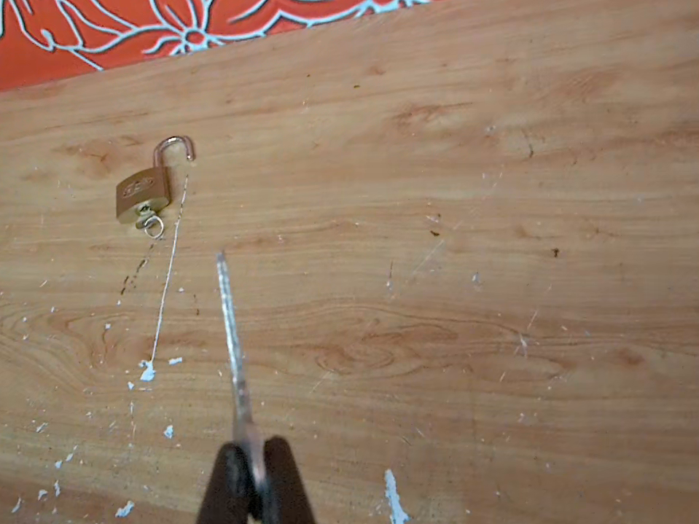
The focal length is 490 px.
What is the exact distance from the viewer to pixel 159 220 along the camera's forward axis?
40.2 cm

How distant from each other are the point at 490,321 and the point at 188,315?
0.199 meters

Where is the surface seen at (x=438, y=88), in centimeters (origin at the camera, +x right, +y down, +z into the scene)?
(7.0, -13.6, 41.2)

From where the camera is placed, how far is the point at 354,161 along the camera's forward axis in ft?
1.284

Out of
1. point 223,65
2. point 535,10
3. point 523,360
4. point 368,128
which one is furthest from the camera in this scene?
point 223,65

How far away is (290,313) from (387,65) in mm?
240

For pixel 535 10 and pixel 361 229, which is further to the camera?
pixel 535 10

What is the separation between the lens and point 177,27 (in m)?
0.544

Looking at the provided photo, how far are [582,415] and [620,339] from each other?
0.143 feet

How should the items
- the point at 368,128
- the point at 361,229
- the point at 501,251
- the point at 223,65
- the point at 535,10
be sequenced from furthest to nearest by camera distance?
the point at 223,65
the point at 535,10
the point at 368,128
the point at 361,229
the point at 501,251

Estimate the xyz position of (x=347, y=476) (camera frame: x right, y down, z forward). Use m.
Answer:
(-0.005, 0.103, 0.279)

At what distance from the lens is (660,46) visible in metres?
0.386

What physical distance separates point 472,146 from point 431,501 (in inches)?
8.69

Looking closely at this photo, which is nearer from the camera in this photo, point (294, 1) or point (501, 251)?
point (501, 251)

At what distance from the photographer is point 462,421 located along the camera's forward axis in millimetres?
284

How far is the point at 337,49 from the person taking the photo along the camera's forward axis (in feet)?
1.548

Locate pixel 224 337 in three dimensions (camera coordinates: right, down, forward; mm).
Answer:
(-88, 47, 334)

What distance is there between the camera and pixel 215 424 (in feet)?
1.004

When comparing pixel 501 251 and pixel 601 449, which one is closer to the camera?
pixel 601 449

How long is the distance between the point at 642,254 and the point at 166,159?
1.210 ft

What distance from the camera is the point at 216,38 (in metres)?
0.553

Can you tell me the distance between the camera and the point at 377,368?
1.001ft

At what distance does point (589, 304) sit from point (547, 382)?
0.159 feet
